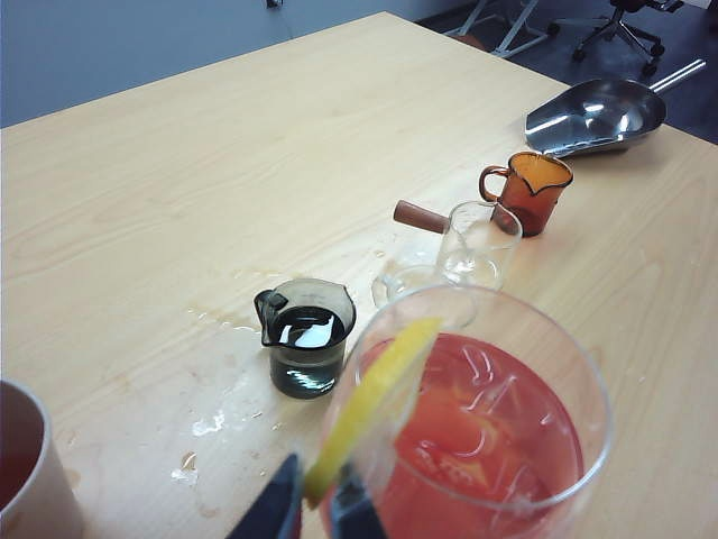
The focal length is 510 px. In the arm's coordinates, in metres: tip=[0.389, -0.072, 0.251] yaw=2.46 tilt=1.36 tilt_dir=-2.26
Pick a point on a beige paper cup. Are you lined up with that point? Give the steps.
Beige paper cup: at (38, 505)
Where the gripper would land if it went straight down: (318, 475)
Error right in the picture ≈ -0.126 m
Error up in the picture ≈ 0.047 m, after correcting for the viewing angle (in raw pixels, the point is below the landing spot)
Picture right, in the arm's axes = (cos(yaw), sin(yaw)) = (cos(2.46), sin(2.46)) = (-0.777, 0.630)
Picture up, in the arm's axes = (-sin(yaw), cos(yaw)) = (-0.630, -0.777)
Move = error right * picture right + error up * picture up = -0.126 * (-0.777, 0.630) + 0.047 * (-0.630, -0.777) = (0.068, -0.116) m
New position = tip + move = (0.389, -0.072) + (0.068, -0.116) = (0.457, -0.188) m
Distance to move = sqrt(0.068^2 + (-0.116)^2) = 0.134 m
Lined up (within 0.02 m)? 0.134 >= 0.02, so no
